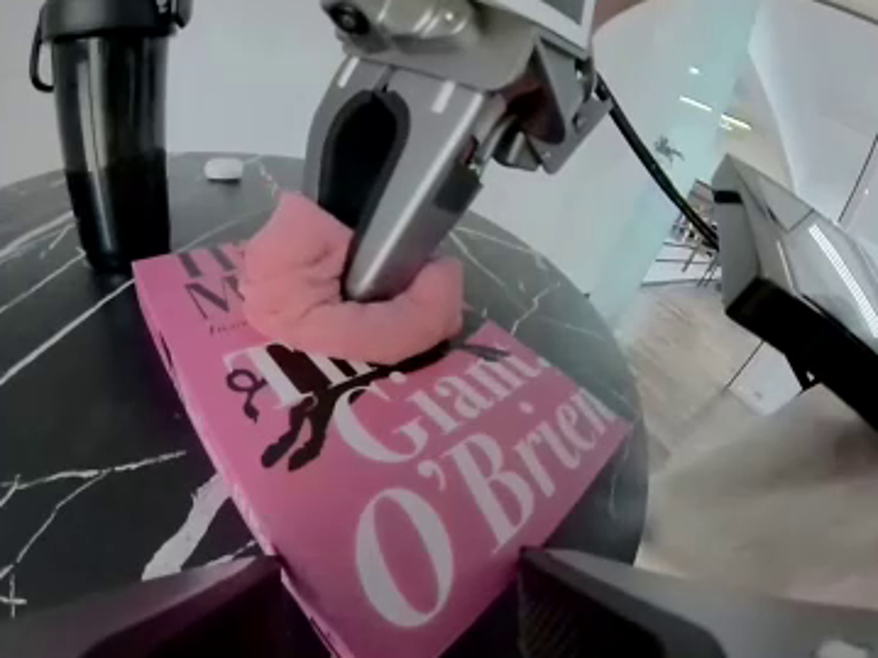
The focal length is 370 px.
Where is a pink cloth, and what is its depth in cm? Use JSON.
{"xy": [292, 265], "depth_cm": 14.3}
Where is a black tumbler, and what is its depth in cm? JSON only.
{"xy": [96, 96], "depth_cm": 15.0}
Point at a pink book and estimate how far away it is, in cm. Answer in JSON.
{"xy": [402, 487], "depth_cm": 11.6}
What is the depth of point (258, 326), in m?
0.157
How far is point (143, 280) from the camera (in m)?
0.174
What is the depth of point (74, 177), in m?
0.180
